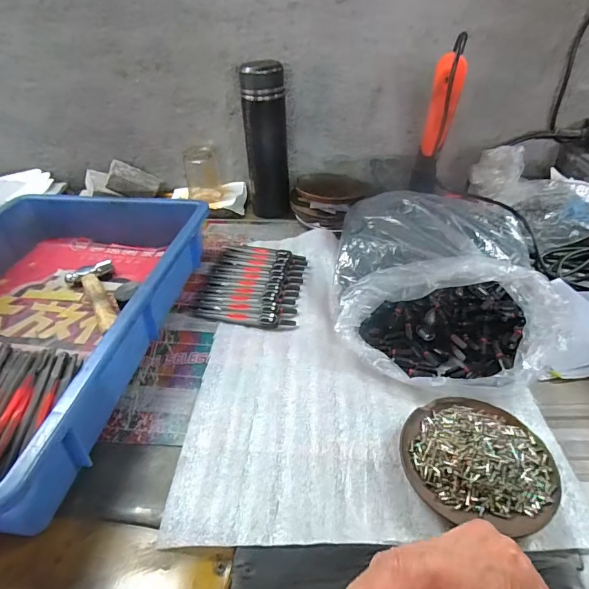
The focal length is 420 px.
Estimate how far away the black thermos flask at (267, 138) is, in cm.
65.7
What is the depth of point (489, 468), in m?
0.323
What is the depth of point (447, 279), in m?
0.431
